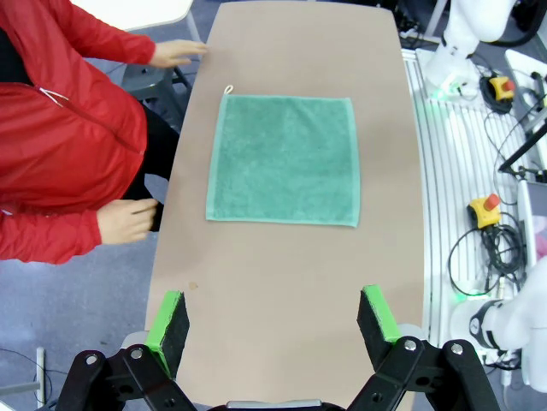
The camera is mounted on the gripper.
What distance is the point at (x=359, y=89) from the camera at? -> 30.1 in
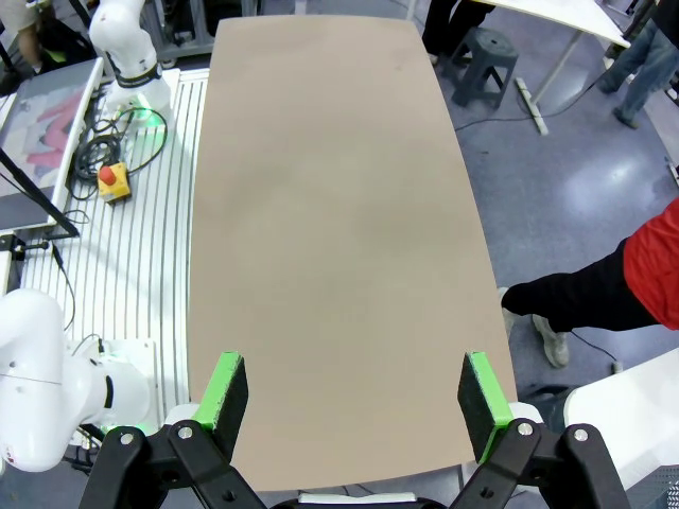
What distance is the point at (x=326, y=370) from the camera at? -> 25.6 in
